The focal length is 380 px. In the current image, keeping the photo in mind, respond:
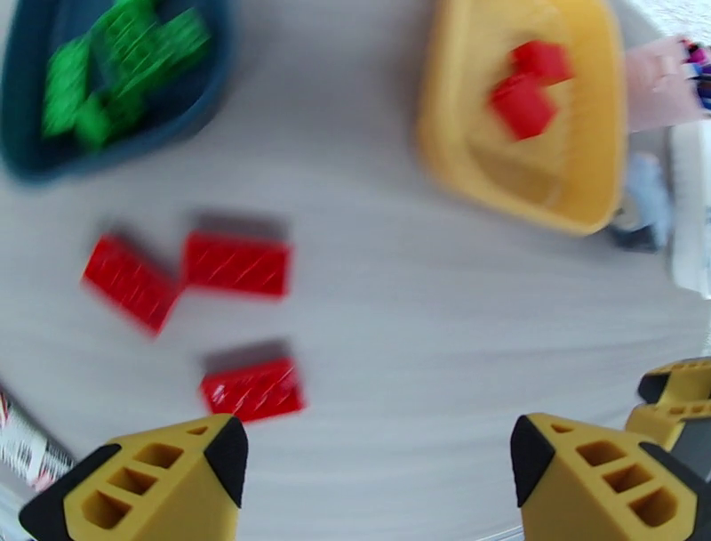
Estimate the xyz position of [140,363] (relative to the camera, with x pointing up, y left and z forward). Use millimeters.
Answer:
(-67, 152, 208)

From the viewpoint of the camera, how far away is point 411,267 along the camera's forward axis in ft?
0.844

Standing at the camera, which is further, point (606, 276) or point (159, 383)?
point (606, 276)

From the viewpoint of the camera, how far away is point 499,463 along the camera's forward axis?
0.304 meters

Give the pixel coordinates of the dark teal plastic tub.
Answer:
(27,152)

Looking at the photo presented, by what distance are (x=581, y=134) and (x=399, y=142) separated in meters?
0.167

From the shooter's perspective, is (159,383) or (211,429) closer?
(211,429)

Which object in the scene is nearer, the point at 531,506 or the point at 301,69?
the point at 531,506

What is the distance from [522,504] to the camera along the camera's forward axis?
7.8cm

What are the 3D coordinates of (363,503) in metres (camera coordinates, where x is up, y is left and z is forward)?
(-0.202, 0.004, 0.265)

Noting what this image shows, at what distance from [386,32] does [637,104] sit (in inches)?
9.98

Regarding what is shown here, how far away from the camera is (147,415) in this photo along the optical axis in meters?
0.211

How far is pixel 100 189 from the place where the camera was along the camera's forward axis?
0.191 meters

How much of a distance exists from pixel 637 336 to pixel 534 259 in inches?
8.83

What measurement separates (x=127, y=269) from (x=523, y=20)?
375 mm

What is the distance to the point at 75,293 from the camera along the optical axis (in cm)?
19.0

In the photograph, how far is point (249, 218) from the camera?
0.732 feet

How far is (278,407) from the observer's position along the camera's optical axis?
8.62 inches
